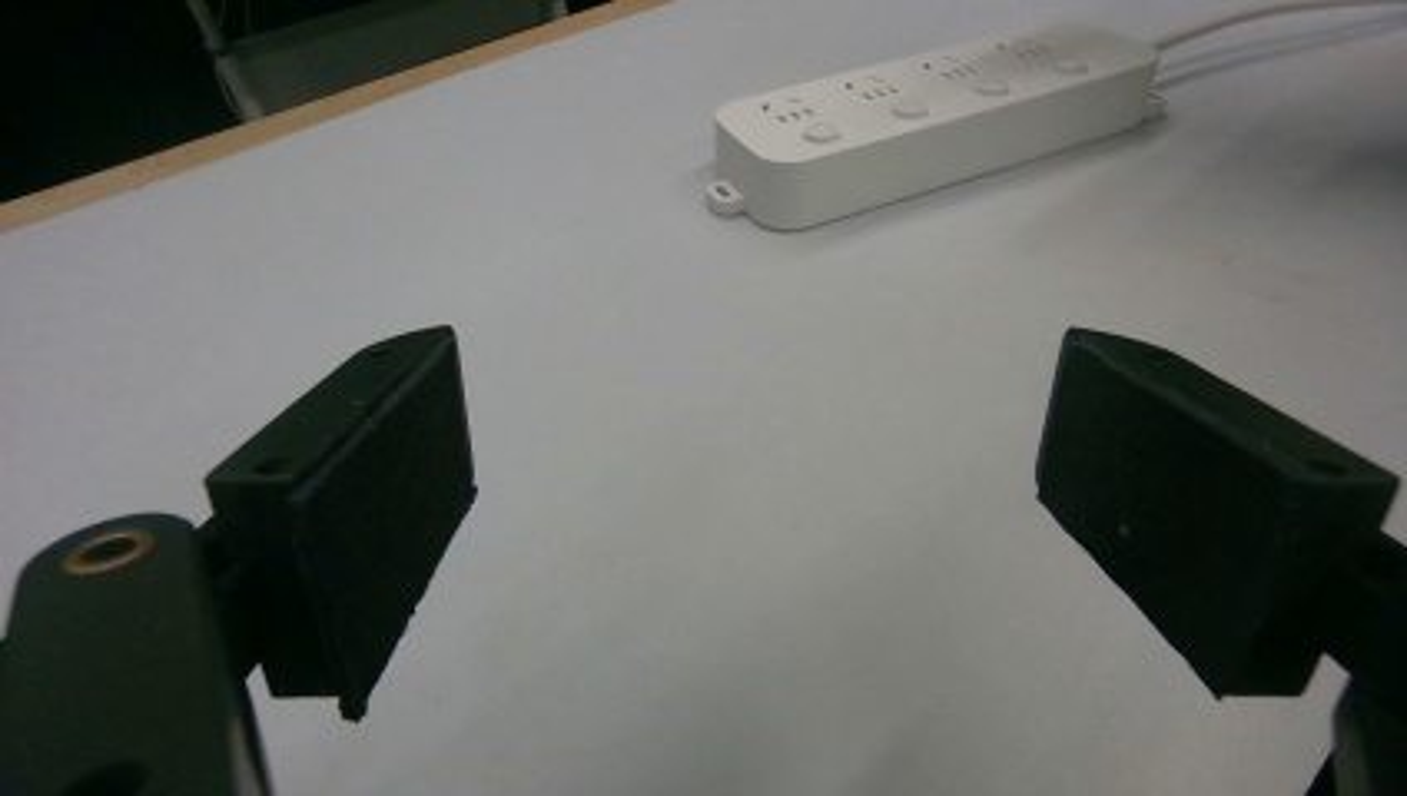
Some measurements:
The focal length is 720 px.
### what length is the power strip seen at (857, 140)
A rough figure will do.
8 inches

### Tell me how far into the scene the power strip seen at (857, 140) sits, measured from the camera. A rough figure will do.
11 inches

